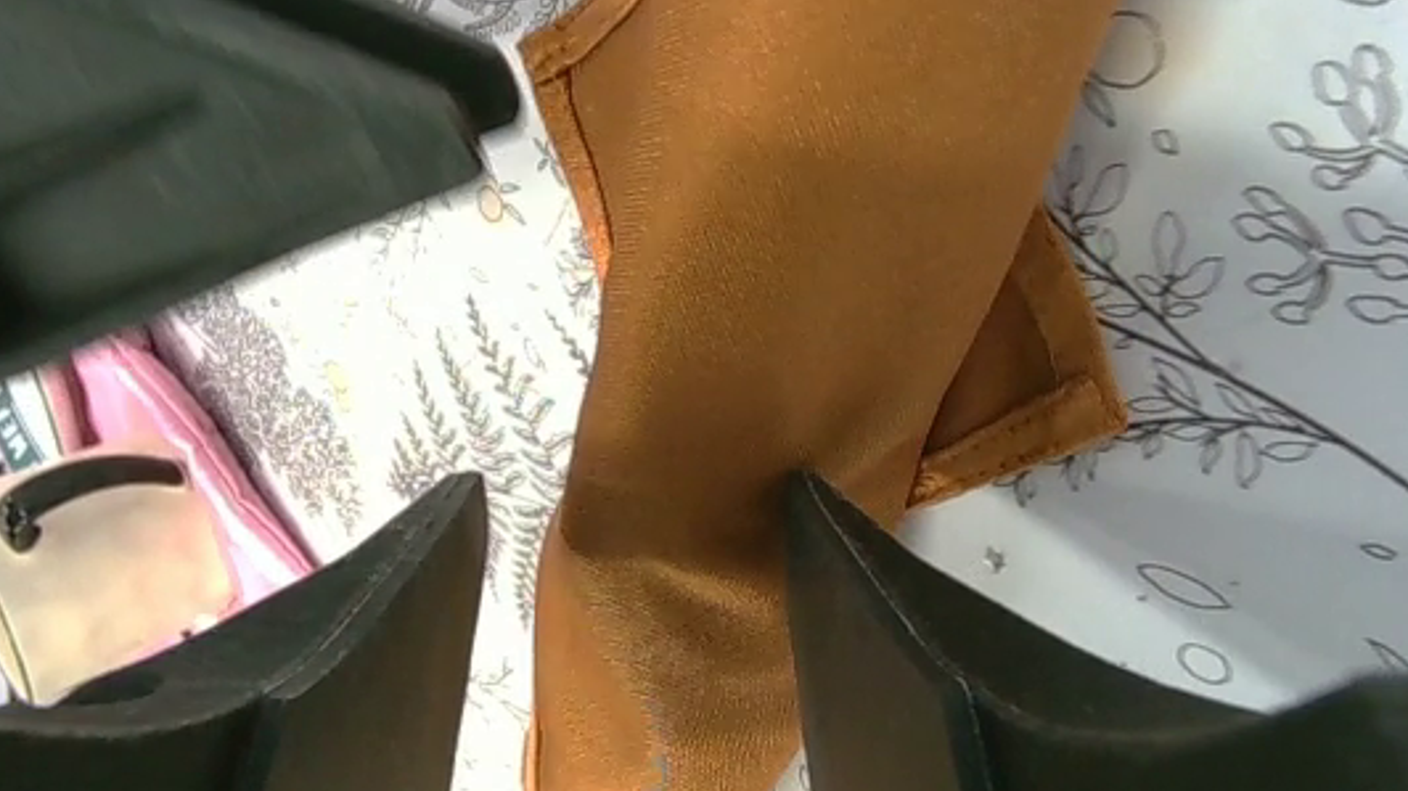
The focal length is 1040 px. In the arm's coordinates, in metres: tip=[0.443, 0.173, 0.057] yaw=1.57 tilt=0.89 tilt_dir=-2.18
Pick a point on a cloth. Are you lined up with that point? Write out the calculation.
Cloth: at (755, 83)
Going straight down, the gripper lands at: (631, 494)
Offset right in the picture ≈ 0.018 m
Offset up in the picture ≈ 0.059 m
Picture right, in the arm's axes = (cos(yaw), sin(yaw)) = (cos(1.57), sin(1.57)) = (0.001, 1.000)
Picture up, in the arm's axes = (-sin(yaw), cos(yaw)) = (-1.000, 0.001)
Move = offset right × picture right + offset up × picture up = 0.018 × (0.001, 1.000) + 0.059 × (-1.000, 0.001) = (-0.059, 0.018) m
New position = tip + move = (0.443, 0.173) + (-0.059, 0.018) = (0.384, 0.191) m
Distance to move = √((-0.059)² + 0.018²) = 0.062 m
Lined up (within 0.02 m)? 0.062 ≥ 0.02, so no
